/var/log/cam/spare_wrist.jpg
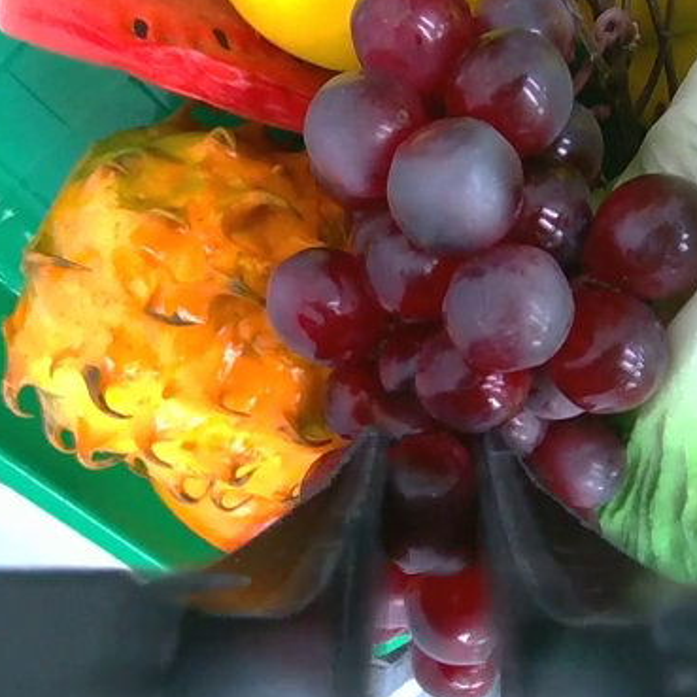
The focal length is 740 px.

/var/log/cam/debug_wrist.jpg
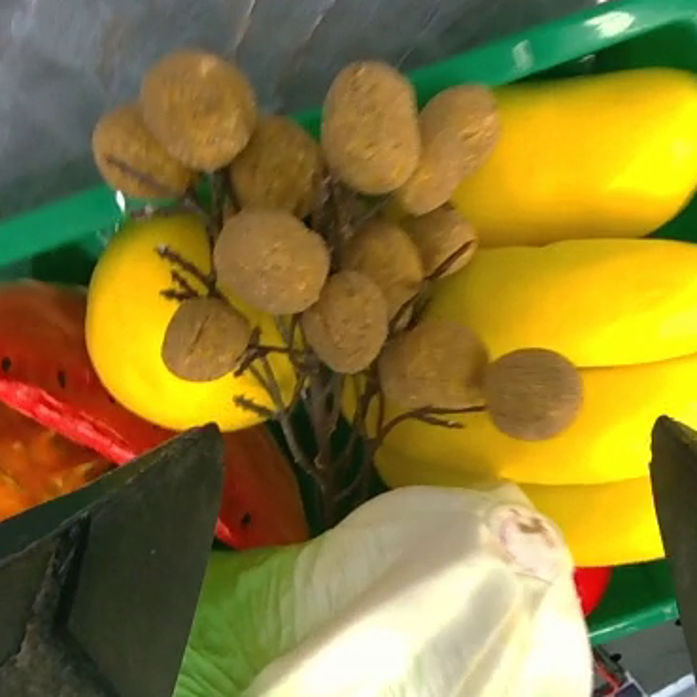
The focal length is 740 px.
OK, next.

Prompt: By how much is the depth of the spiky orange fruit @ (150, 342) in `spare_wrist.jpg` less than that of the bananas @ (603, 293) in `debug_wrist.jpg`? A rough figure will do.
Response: 44 mm

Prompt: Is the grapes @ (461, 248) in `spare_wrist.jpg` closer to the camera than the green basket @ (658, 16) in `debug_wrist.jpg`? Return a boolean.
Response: true

